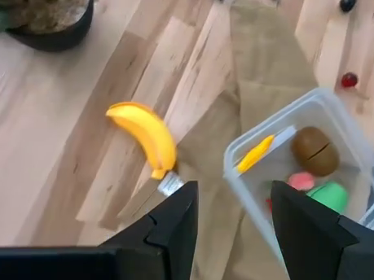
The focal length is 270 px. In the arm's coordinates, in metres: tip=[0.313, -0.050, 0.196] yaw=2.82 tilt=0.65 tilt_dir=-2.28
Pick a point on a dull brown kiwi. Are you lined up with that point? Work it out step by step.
Dull brown kiwi: pixel (316, 150)
Where the gripper would land if lowered vertically: (174, 207)
Offset right in the picture ≈ 0.165 m
Offset up in the picture ≈ 0.069 m
Picture right, in the arm's axes = (cos(yaw), sin(yaw)) = (cos(2.82), sin(2.82)) = (-0.949, 0.316)
Picture up, in the arm's axes = (-sin(yaw), cos(yaw)) = (-0.316, -0.949)
Move = offset right * picture right + offset up * picture up = 0.165 * (-0.949, 0.316) + 0.069 * (-0.316, -0.949) = (-0.178, -0.013) m
New position = tip + move = (0.313, -0.050) + (-0.178, -0.013) = (0.135, -0.063) m
Length of the move = sqrt((-0.178)^2 + (-0.013)^2) = 0.178 m
Lined up (within 0.02 m)? 0.178 >= 0.02, so no
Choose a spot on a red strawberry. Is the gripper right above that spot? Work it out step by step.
Red strawberry: pixel (302, 181)
Where the gripper would land if lowered vertically: (174, 207)
Offset right in the picture ≈ 0.156 m
Offset up in the picture ≈ 0.033 m
Picture right, in the arm's axes = (cos(yaw), sin(yaw)) = (cos(2.82), sin(2.82)) = (-0.949, 0.316)
Picture up, in the arm's axes = (-sin(yaw), cos(yaw)) = (-0.316, -0.949)
Move = offset right * picture right + offset up * picture up = 0.156 * (-0.949, 0.316) + 0.033 * (-0.316, -0.949) = (-0.158, 0.018) m
New position = tip + move = (0.313, -0.050) + (-0.158, 0.018) = (0.155, -0.032) m
Length of the move = sqrt((-0.158)^2 + 0.018^2) = 0.159 m
Lined up (within 0.02 m)? 0.159 >= 0.02, so no
